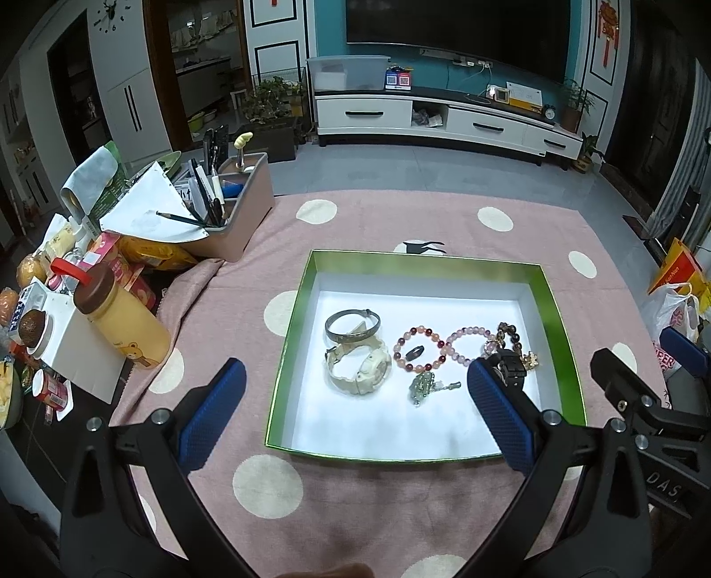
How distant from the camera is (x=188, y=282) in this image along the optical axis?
33.5 centimetres

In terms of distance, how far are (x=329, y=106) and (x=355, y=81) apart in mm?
231

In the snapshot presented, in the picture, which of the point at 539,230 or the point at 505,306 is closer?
the point at 505,306

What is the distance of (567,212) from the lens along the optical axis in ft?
1.544

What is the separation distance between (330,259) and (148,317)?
23.9 centimetres

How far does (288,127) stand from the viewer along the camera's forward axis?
4.613ft

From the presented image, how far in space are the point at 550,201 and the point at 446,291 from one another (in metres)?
1.558

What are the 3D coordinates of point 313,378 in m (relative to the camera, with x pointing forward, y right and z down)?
(0.274, -0.044, 0.101)

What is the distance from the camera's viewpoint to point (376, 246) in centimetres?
40.6

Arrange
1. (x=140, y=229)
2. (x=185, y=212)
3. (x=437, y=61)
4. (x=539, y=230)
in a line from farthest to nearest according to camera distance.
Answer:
(x=437, y=61) → (x=539, y=230) → (x=185, y=212) → (x=140, y=229)

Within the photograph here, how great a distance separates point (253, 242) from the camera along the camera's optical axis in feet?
1.360

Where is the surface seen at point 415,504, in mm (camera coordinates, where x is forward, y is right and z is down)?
(186, 56, 207)

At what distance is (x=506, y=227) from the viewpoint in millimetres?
436

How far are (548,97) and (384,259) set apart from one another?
2340mm

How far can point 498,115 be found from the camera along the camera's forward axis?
138.5 cm

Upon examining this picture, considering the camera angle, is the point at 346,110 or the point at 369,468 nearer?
the point at 369,468

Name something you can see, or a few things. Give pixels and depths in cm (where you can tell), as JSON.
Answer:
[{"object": "green-walled box", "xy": [296, 307], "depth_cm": 24.9}, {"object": "silver bangle", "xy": [352, 325]}, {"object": "pink bead bracelet", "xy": [467, 345]}, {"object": "green pendant", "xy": [425, 386], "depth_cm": 25.1}, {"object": "pink organizer", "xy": [242, 196], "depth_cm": 36.9}, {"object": "red-and-pink bead bracelet", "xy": [441, 344]}]

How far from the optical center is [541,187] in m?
1.420
